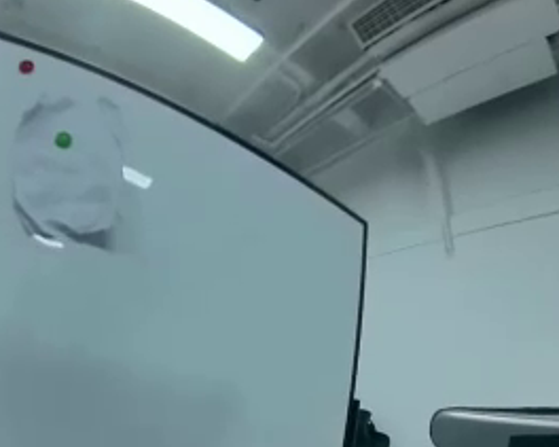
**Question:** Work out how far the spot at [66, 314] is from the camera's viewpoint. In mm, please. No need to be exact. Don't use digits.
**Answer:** Four hundred forty millimetres

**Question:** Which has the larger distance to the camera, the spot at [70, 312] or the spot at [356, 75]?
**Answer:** The spot at [356, 75]

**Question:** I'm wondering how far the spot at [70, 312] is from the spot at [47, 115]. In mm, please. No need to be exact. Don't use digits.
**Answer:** Three hundred eighty-one millimetres

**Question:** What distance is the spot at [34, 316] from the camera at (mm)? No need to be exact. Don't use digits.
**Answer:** Four hundred six millimetres

